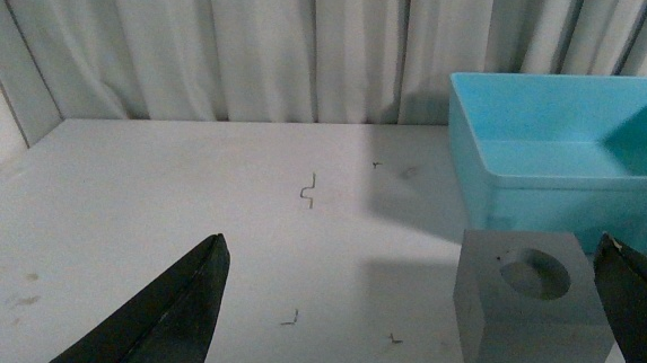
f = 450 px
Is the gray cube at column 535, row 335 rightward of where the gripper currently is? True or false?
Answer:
true
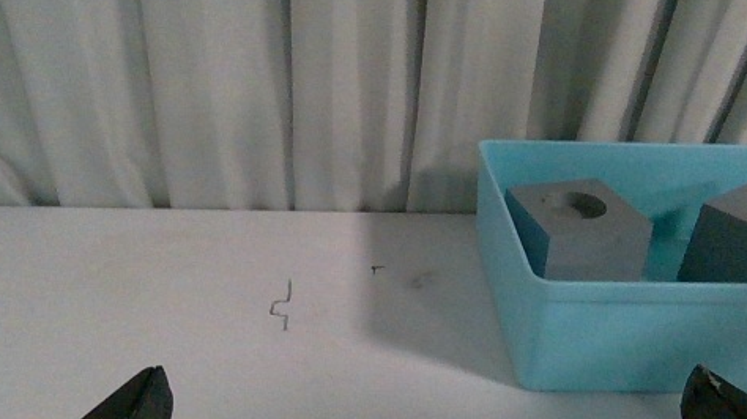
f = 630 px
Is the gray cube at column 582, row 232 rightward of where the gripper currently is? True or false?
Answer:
true
